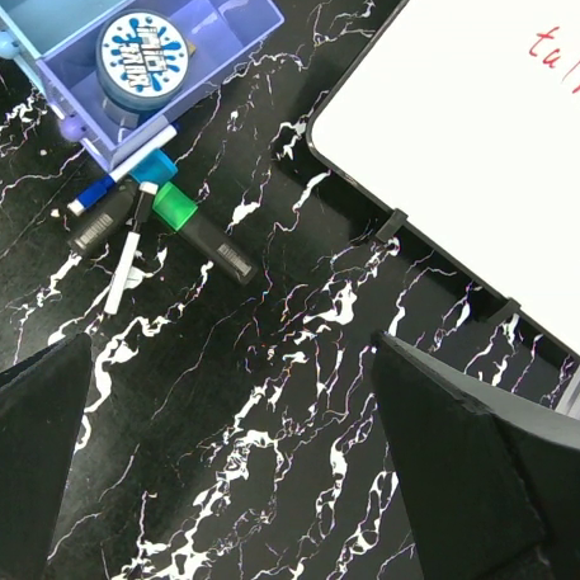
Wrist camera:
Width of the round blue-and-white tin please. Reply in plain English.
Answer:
Around 2.4in across.
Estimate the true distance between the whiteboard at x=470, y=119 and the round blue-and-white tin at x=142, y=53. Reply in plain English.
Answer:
roughly 10.1in
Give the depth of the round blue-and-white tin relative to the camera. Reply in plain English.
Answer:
Maybe 13.4in.
